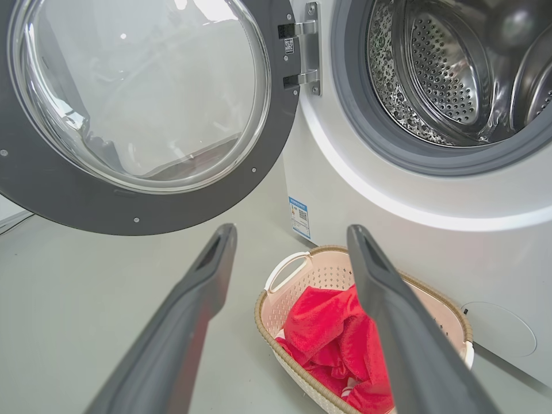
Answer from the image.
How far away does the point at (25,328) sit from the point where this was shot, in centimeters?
61.9 centimeters, roughly.

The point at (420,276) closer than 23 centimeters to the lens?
No

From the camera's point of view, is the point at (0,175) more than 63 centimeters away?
No

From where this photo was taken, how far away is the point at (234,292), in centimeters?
Roughly 64.3 centimeters from the viewpoint.

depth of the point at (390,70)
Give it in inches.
Close to 26.4 inches.

